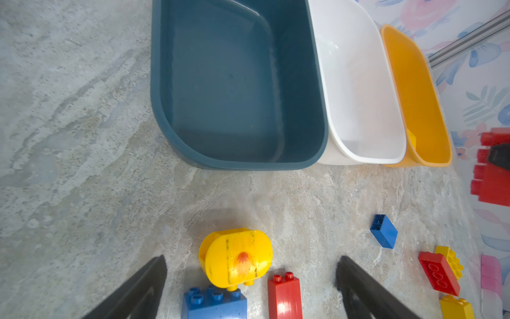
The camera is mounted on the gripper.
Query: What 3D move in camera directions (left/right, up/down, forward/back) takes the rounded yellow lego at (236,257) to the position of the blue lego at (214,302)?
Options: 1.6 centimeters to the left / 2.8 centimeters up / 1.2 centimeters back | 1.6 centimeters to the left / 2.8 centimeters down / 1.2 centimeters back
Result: 1.6 centimeters to the left / 2.8 centimeters down / 1.2 centimeters back
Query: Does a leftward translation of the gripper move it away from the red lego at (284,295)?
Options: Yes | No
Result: Yes
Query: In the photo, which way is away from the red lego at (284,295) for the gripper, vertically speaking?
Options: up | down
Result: up
